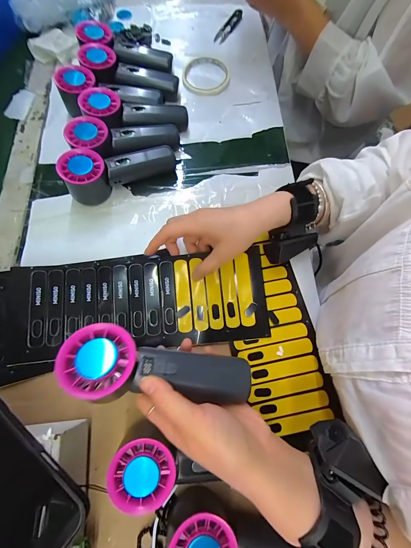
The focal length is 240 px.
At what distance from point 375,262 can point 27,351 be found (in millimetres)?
384

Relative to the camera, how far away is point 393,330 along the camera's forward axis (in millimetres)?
187

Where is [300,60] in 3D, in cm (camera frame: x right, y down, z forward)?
(17.5, -39.0, 44.5)

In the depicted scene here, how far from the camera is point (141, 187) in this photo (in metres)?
0.369

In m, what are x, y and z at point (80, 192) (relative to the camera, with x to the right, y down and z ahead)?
(-0.178, -0.116, 0.347)

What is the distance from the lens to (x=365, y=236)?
275 mm

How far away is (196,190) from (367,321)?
0.284 meters

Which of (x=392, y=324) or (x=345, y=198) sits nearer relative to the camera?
(x=392, y=324)

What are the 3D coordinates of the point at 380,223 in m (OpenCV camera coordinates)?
(0.183, -0.053, 0.255)

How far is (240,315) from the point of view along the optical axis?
30.3 cm

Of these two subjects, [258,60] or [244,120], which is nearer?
[244,120]

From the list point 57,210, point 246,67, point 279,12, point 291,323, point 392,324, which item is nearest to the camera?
point 392,324

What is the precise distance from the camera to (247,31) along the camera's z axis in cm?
48.5

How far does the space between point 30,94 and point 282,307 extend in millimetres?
542

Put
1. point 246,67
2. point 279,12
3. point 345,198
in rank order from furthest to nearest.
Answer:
point 246,67 → point 279,12 → point 345,198

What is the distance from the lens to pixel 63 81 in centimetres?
36.4

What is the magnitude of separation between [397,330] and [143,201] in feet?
1.129

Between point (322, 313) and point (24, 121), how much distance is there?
21.49 inches

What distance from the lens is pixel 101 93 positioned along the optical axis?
35.5 centimetres

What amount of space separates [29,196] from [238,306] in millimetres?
344

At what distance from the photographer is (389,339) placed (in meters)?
0.188

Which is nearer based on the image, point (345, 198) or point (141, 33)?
point (345, 198)

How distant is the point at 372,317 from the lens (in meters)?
0.203
